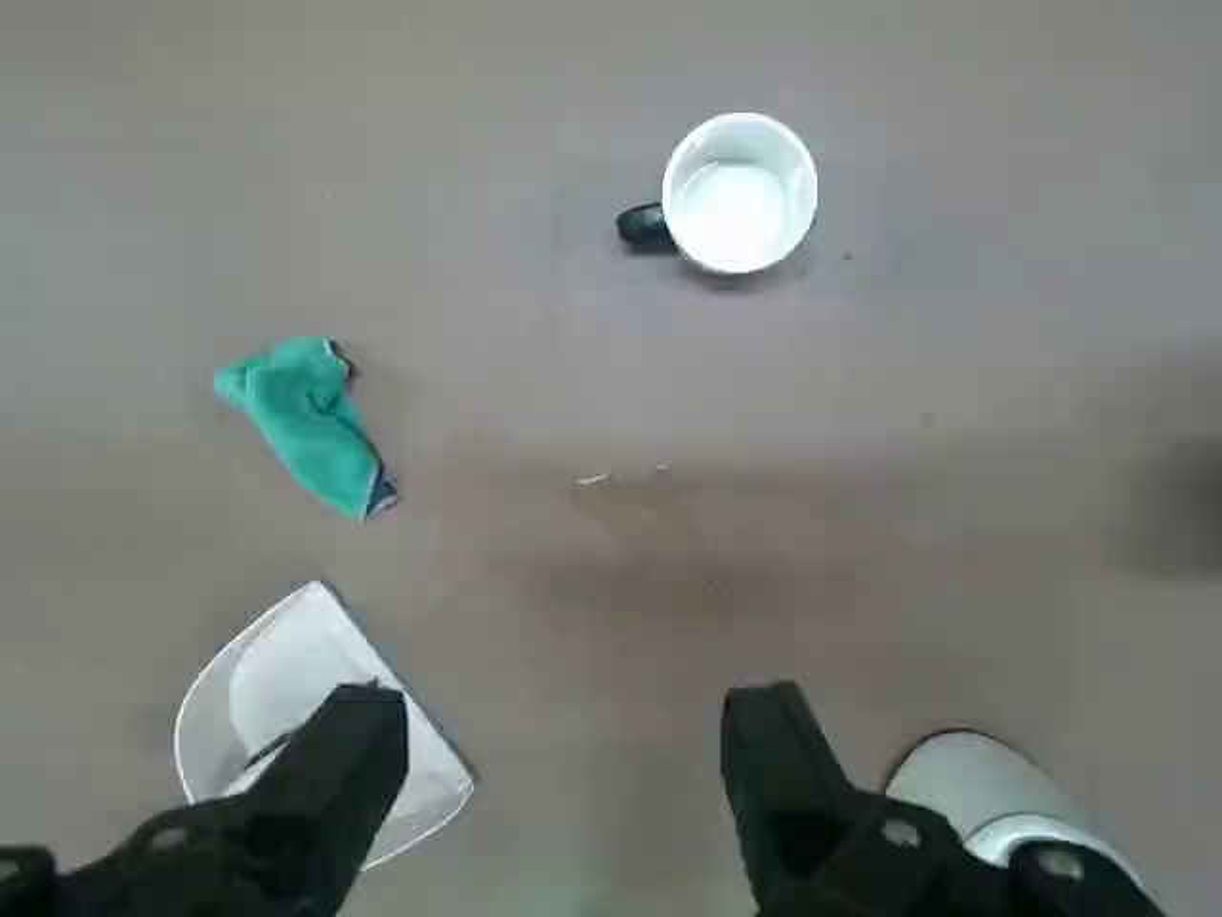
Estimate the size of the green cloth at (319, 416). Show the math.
Real size ≈ 14.9 cm
Endpoints: (260, 353), (394, 497)
Apparent size = √((394 − 260)² + (497 − 353)²) = 197 px
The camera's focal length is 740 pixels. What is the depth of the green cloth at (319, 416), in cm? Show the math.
Depth = focal length × real size / apparent size = 740 × 14.9 / 197 = 56.0 cm
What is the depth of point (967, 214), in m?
0.529
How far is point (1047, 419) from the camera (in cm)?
55.4
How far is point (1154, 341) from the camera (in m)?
0.540
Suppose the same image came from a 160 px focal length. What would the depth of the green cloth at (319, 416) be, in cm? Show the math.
Depth = focal length × real size / apparent size = 160 × 14.9 / 197 = 12.1 cm
